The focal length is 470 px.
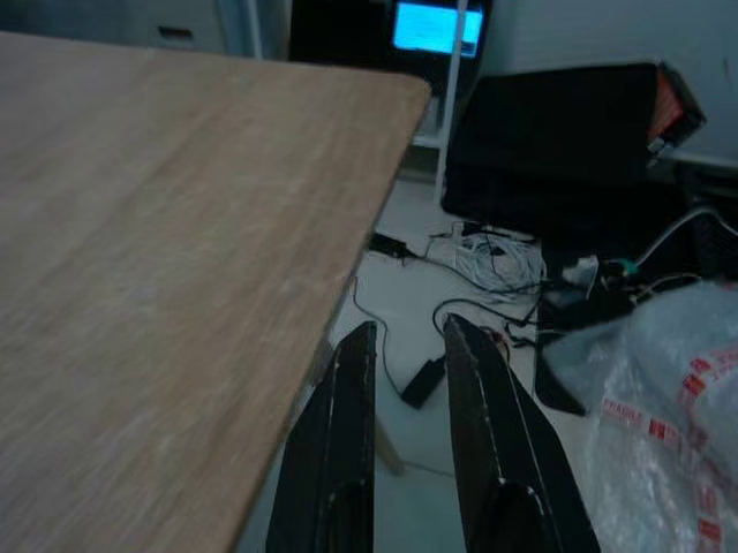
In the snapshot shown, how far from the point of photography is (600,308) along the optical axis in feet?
3.55

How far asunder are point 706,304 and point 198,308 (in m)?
0.91

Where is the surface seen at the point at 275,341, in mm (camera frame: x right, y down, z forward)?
(-43, 31, 209)

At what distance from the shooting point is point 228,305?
0.22m

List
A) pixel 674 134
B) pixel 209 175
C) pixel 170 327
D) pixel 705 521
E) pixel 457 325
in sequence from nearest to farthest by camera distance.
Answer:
pixel 457 325
pixel 170 327
pixel 209 175
pixel 705 521
pixel 674 134

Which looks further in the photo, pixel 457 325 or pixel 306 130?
pixel 306 130

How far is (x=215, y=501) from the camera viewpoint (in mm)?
159

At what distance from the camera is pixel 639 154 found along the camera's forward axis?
1103mm

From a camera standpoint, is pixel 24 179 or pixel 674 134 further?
pixel 674 134

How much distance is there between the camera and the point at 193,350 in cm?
20.6

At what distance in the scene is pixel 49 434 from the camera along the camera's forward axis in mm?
181

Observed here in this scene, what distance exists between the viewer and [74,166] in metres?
0.32

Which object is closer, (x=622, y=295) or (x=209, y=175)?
(x=209, y=175)

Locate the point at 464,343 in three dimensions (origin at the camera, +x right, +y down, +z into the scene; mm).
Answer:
(19, 15, 98)

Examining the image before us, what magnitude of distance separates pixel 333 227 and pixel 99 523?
0.17 m

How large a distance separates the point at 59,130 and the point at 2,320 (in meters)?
0.19

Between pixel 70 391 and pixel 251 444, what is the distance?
84 millimetres

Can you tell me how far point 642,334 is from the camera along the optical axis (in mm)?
850

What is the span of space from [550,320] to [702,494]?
0.43 meters

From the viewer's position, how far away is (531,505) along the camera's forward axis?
0.208 feet

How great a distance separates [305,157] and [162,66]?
0.22 metres

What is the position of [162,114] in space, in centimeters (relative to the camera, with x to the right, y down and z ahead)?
(-16.3, -12.2, 36.2)

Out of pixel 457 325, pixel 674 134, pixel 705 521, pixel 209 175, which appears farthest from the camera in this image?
pixel 674 134
